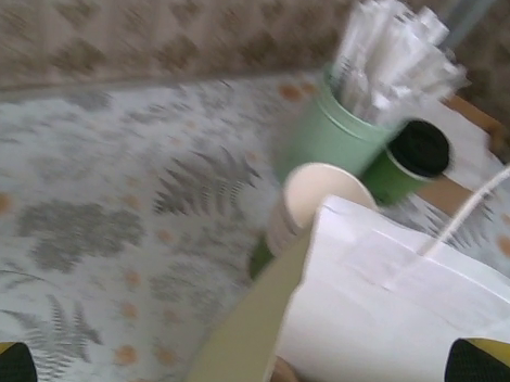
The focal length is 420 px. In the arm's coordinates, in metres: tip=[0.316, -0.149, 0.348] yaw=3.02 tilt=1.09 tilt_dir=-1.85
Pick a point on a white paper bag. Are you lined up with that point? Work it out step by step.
White paper bag: at (402, 303)
Going straight down, the gripper lands: below the picture
Error right in the picture ≈ 0.148 m
Error up in the picture ≈ 0.078 m
Picture right, in the arm's axes = (cos(yaw), sin(yaw)) = (cos(3.02), sin(3.02)) = (-0.993, 0.121)
Picture up, in the arm's axes = (-sin(yaw), cos(yaw)) = (-0.121, -0.993)
Move = error right × picture right + error up × picture up = 0.148 × (-0.993, 0.121) + 0.078 × (-0.121, -0.993) = (-0.156, -0.060) m
New position = tip + move = (0.316, -0.149) + (-0.156, -0.060) = (0.160, -0.209) m
Distance to move = √((-0.156)² + (-0.060)²) = 0.167 m
Lined up (within 0.02 m)? 0.167 ≥ 0.02, so no
